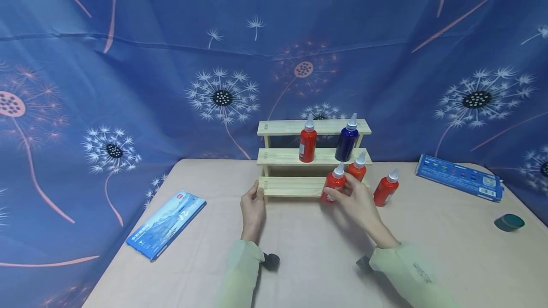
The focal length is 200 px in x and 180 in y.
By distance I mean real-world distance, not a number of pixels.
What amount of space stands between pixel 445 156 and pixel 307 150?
0.52 metres

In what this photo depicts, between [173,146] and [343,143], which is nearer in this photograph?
[343,143]

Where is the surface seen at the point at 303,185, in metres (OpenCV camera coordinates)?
(0.096, 0.094, 0.546)

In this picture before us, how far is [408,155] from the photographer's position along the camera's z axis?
2.189 ft

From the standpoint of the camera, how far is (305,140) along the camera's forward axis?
47.1 cm

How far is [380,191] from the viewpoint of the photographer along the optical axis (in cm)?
50.7

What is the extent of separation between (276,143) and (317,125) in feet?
0.55

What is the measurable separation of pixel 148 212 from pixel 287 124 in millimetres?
475

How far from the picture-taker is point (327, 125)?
21.04 inches

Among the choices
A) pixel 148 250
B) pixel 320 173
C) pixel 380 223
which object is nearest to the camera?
pixel 380 223

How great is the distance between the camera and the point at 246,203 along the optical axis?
481mm

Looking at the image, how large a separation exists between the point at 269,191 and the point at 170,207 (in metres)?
0.28

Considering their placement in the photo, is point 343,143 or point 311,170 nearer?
point 343,143

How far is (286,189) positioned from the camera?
0.53m

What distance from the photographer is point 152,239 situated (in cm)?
48.3

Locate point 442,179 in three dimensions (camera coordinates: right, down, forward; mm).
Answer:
(503, 80, 576)

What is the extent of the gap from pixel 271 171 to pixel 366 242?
1.057 ft

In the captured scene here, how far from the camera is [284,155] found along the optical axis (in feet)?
1.78

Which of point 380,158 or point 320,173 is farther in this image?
point 380,158

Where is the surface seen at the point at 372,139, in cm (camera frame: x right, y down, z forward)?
(31.8, -5.1, 61.3)

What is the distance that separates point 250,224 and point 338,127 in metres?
0.35

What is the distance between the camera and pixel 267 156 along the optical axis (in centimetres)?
54.8

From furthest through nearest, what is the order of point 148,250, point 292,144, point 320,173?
point 292,144 → point 320,173 → point 148,250
